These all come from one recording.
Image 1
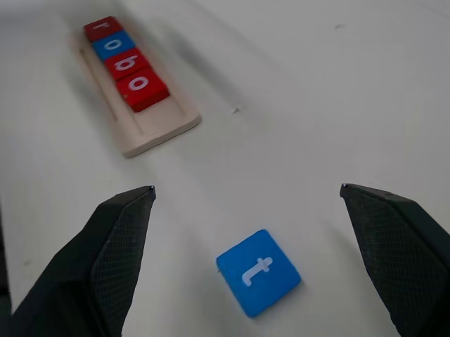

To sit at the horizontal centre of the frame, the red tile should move right.
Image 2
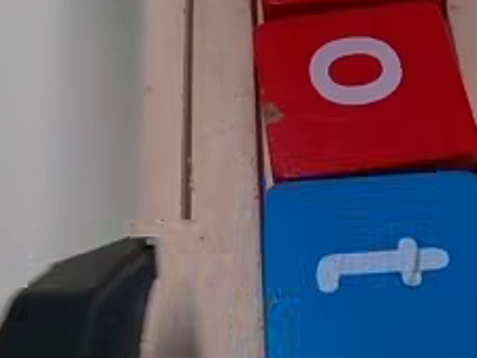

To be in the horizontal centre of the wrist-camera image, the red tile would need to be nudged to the left.
